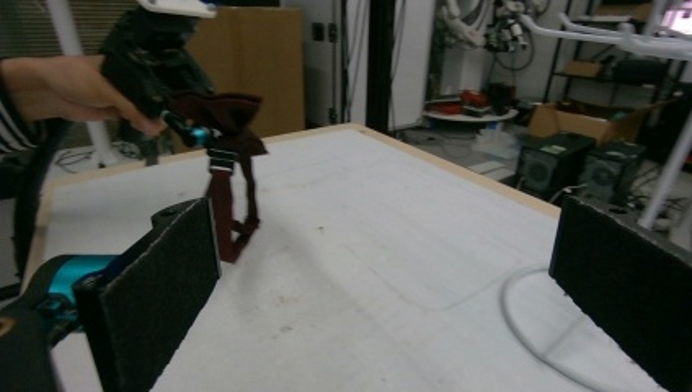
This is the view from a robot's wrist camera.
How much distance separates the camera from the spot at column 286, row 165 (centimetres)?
56.7 cm
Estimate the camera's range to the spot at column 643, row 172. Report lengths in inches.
86.7 in
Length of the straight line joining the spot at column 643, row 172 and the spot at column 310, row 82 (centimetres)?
223.0 cm
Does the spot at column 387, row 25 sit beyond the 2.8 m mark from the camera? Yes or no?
no
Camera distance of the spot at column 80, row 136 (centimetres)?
217.2 cm
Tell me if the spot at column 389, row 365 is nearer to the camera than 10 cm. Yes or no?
no
